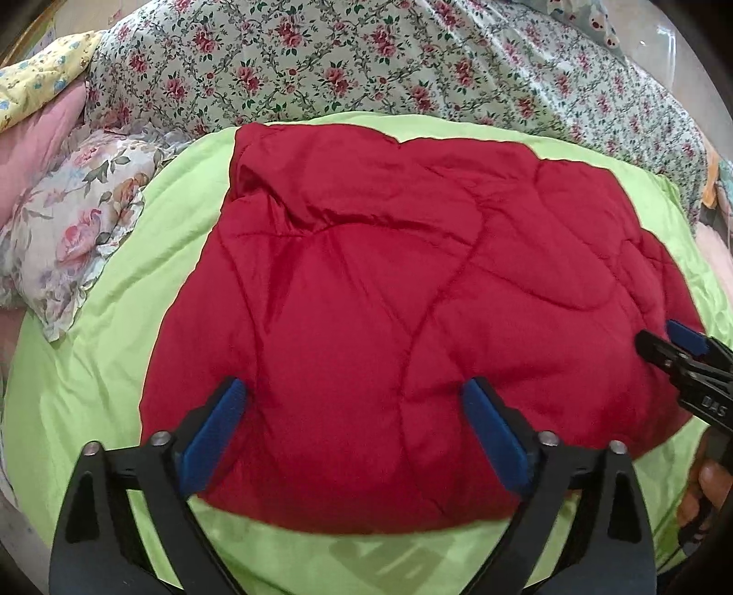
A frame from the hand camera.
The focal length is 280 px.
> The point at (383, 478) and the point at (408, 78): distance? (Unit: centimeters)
51.6 cm
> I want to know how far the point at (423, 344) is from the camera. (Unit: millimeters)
119 mm
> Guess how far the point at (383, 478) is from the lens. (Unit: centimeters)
10.0 cm
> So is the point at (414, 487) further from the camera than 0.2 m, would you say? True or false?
false
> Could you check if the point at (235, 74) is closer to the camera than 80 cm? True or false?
true
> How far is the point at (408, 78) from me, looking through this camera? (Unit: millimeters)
357 mm
